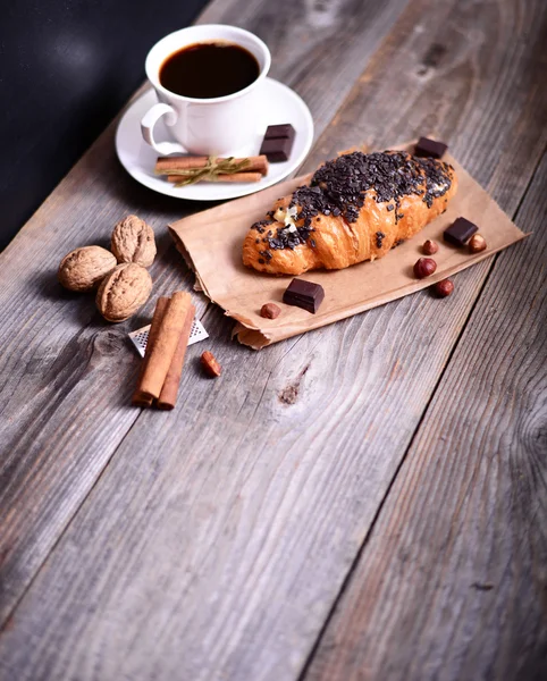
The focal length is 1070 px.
Let me know the length of the croissant at (x=350, y=212).

0.153 m.

Set the gripper width for the croissant at (x=350, y=212): how wide is it?

0.070 m.

The white coffee cup width?

0.085 m.

How long would the cinnamon stick at (x=202, y=162) be if I held it up to a ruler?

0.079 m.

Tell me how long the white saucer is, end to end.

0.142 m.

